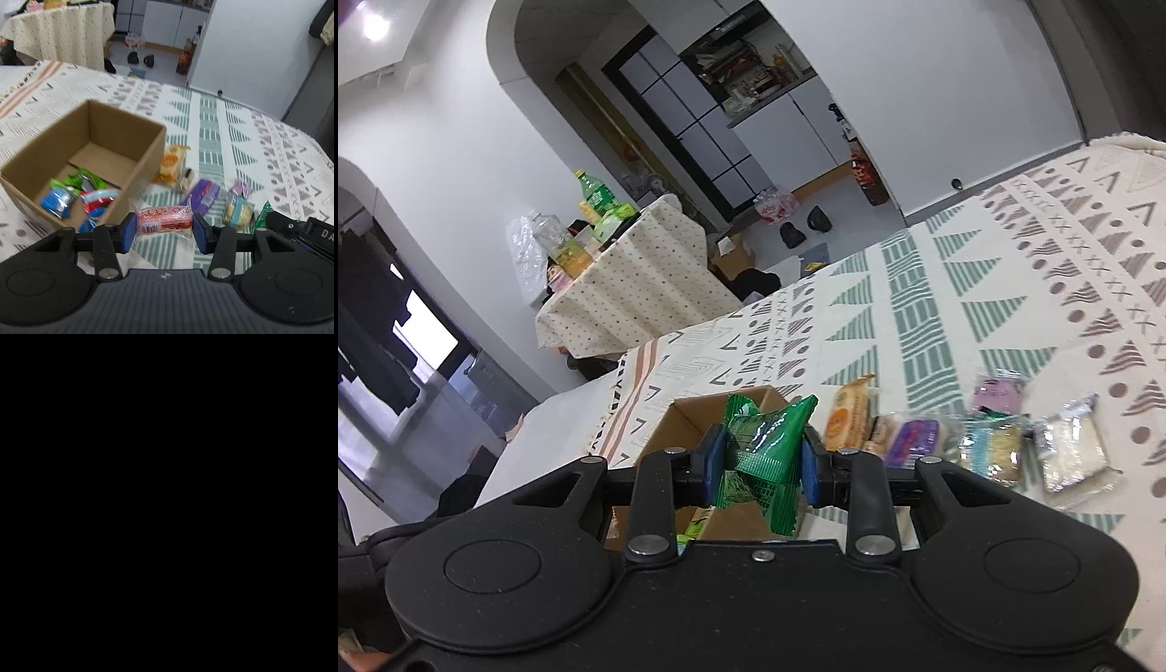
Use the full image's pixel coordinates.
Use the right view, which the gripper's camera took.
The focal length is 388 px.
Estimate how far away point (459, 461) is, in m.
2.063
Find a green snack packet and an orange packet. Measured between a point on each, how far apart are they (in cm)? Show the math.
Green snack packet: at (765, 449), depth ≈ 12.3 cm
Orange packet: at (847, 414), depth ≈ 35.7 cm
Offset across the image ≈ 8.7 cm
Depth offset = 35.7 - 12.3 = 23.4 cm
Distance = sqrt(offset across the image^2 + depth offset^2) = sqrt(8.7^2 + 23.4^2) = 25.0 cm
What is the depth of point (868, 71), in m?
1.115
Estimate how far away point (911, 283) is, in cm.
49.0
